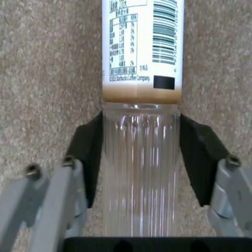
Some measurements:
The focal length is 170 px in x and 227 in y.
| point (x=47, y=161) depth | 154 mm |
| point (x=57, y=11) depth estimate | 143 mm |
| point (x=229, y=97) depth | 162 mm |
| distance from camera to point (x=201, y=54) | 157 mm |
